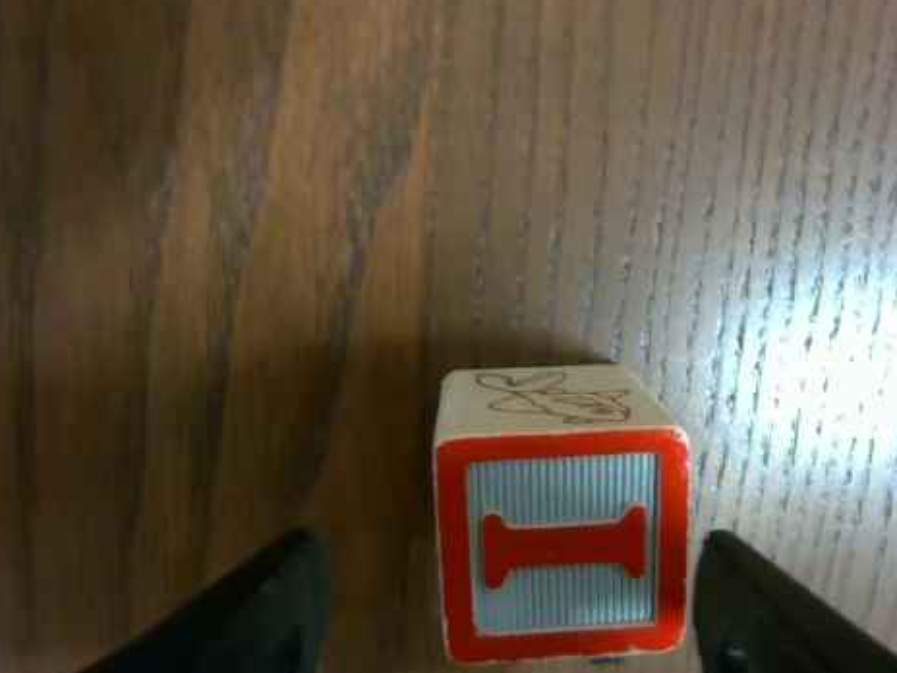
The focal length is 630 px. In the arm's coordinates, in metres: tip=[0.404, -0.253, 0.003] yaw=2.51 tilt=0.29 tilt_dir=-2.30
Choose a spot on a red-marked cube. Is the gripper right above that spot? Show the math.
Red-marked cube: pixel (563, 447)
Spot straight below the gripper: (499, 562)
Offset right in the picture ≈ 0.007 m
Offset up in the picture ≈ 0.024 m
Picture right, in the arm's axes = (cos(yaw), sin(yaw)) = (cos(2.51), sin(2.51)) = (-0.807, 0.590)
Picture up, in the arm's axes = (-sin(yaw), cos(yaw)) = (-0.590, -0.807)
Move = offset right × picture right + offset up × picture up = 0.007 × (-0.807, 0.590) + 0.024 × (-0.590, -0.807) = (-0.020, -0.015) m
New position = tip + move = (0.404, -0.253) + (-0.020, -0.015) = (0.384, -0.268) m
Distance to move = √((-0.020)² + (-0.015)²) = 0.025 m
Lined up (within 0.02 m)? 0.025 ≥ 0.02, so no
